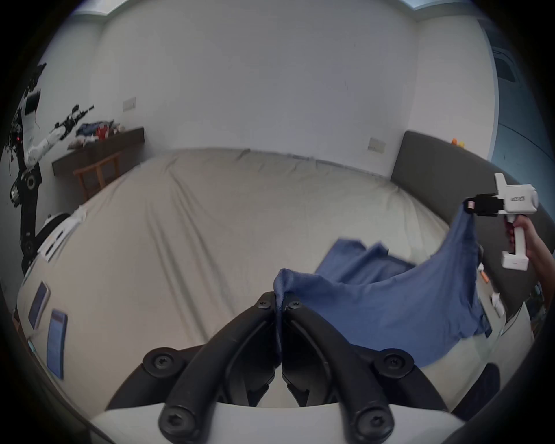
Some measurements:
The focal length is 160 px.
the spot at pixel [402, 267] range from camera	35.5 cm
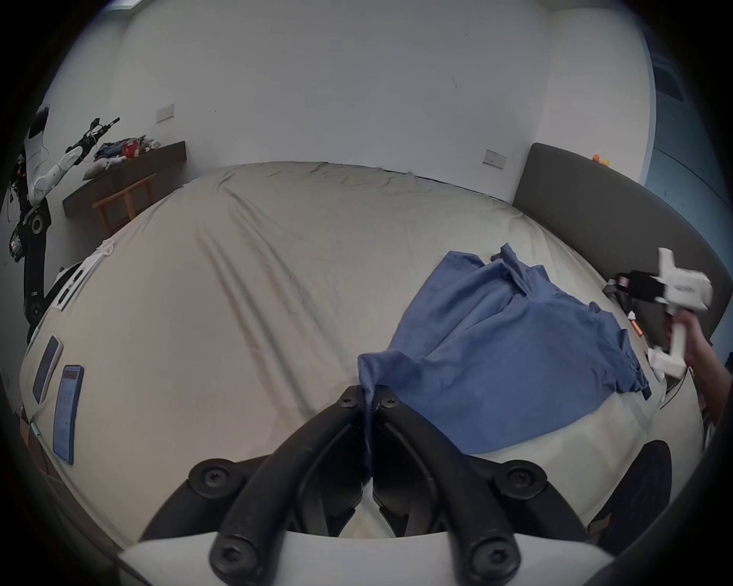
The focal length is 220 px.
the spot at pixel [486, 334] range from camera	28.2 cm
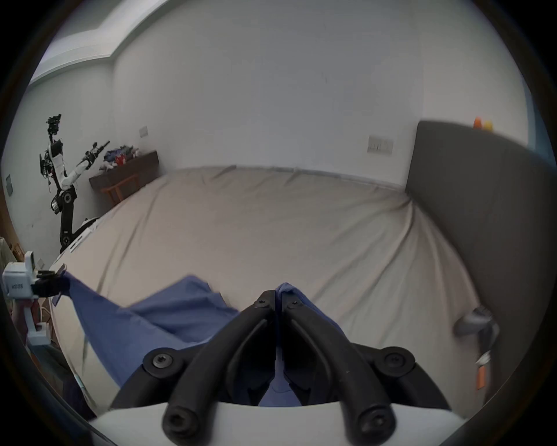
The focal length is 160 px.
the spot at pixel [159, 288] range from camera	36.3 cm
